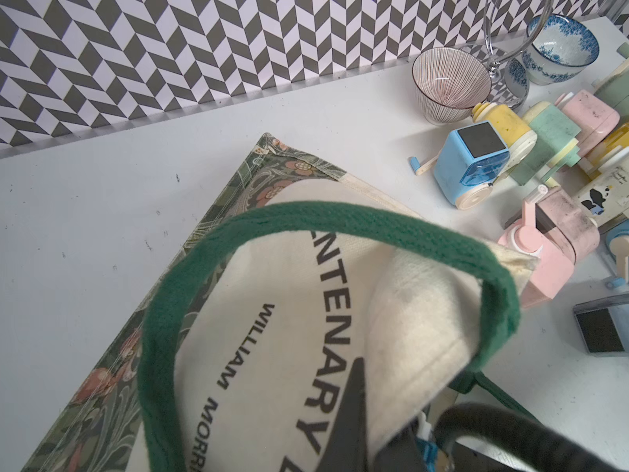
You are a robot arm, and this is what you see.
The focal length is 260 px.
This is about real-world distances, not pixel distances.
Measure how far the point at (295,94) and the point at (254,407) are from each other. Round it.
Approx. 47 cm.
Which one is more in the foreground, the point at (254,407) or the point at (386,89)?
The point at (254,407).
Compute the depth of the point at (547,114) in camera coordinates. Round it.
Approx. 32 cm.
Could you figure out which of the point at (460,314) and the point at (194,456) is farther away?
The point at (194,456).
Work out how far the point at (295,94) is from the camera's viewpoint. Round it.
Approx. 48 cm.
